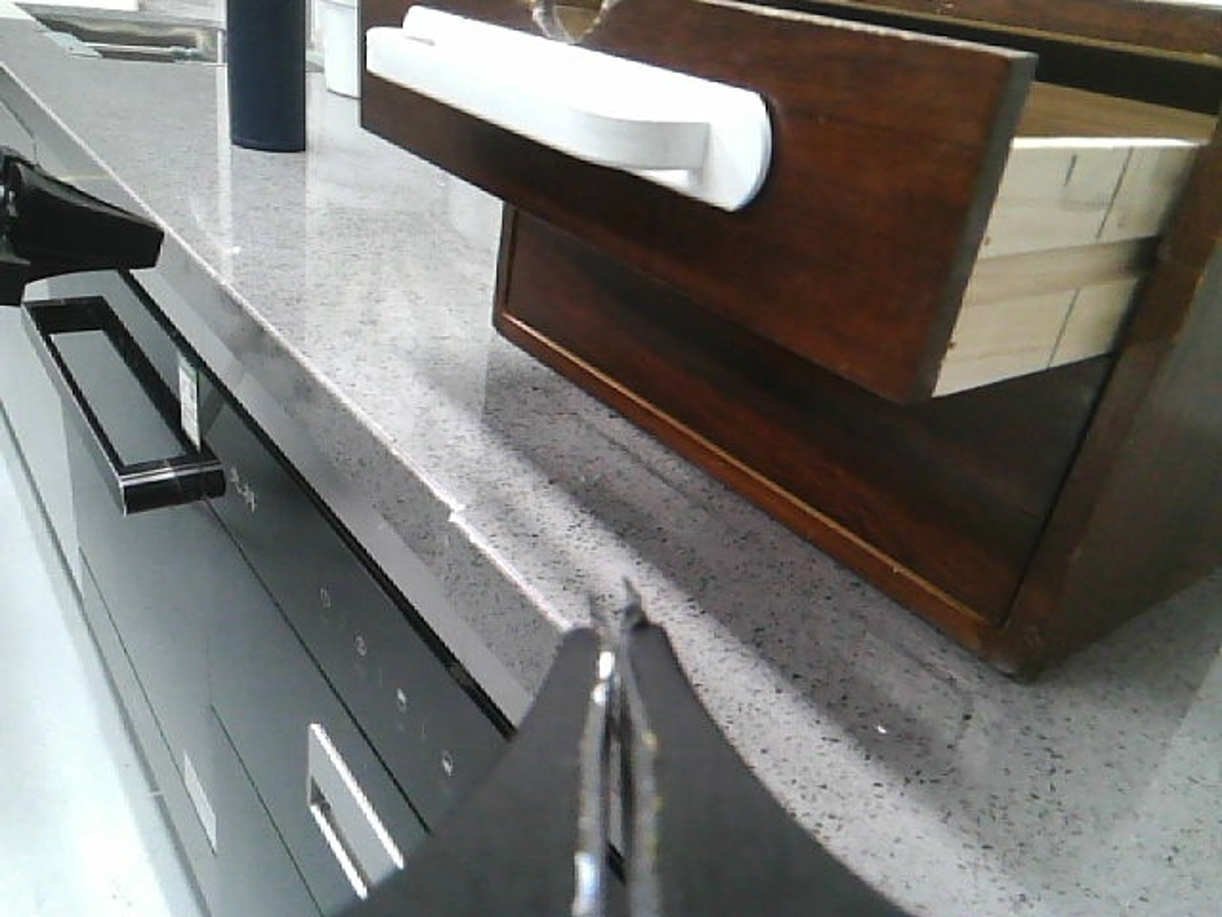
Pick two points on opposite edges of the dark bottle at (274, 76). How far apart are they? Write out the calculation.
True span ≈ 6.9 cm
Opposite edges: (226, 76), (306, 76)
Apparent span = 306 − 226 = 80 px
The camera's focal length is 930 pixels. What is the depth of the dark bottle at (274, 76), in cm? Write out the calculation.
Depth = focal length × true span ÷ apparent span = 930 × 6.9 ÷ 80 = 80.2 cm
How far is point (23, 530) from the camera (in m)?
1.73
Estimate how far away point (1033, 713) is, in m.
0.30
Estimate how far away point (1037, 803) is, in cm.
26.9
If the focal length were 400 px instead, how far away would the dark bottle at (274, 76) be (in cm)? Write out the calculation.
Depth = focal length × true span ÷ apparent span = 400 × 6.9 ÷ 80 = 34.5 cm
